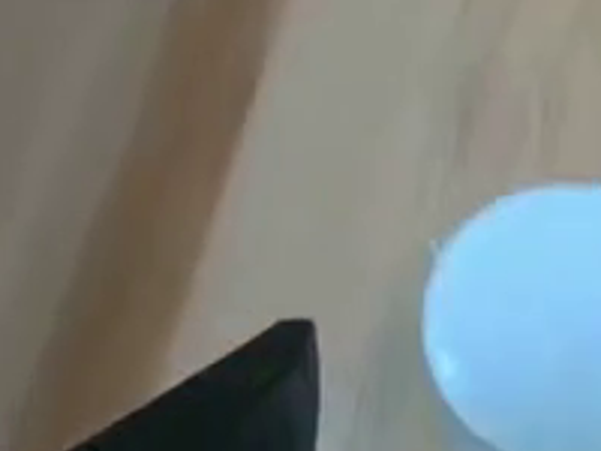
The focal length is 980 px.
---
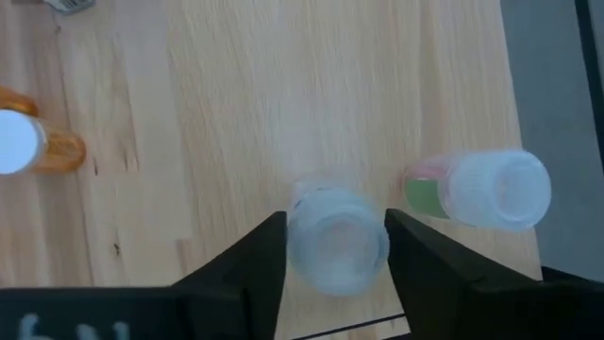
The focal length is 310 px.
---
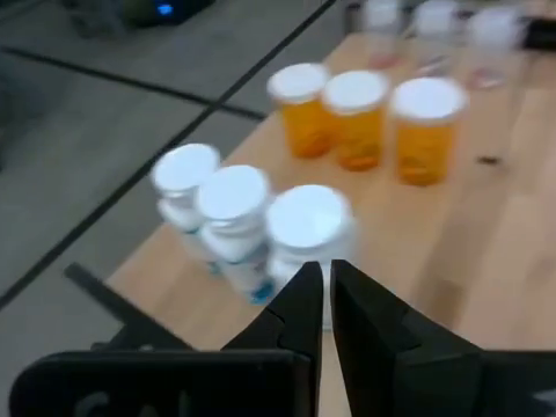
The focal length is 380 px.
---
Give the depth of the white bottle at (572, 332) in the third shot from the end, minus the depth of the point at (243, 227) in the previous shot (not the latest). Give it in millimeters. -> -33
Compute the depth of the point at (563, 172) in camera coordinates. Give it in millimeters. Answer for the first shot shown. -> 220
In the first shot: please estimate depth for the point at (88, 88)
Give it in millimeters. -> 254
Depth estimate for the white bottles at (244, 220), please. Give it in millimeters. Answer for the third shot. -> 187
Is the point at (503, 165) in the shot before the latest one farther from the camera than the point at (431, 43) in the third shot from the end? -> No
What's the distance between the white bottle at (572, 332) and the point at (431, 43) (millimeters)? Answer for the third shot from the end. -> 130
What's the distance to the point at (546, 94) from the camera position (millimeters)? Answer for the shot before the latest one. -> 1077
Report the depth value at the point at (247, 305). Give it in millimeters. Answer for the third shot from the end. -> 225
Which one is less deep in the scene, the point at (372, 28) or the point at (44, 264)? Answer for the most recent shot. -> point at (372, 28)
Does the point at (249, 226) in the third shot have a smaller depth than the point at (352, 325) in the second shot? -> No
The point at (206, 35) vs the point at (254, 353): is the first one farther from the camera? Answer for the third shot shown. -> Yes
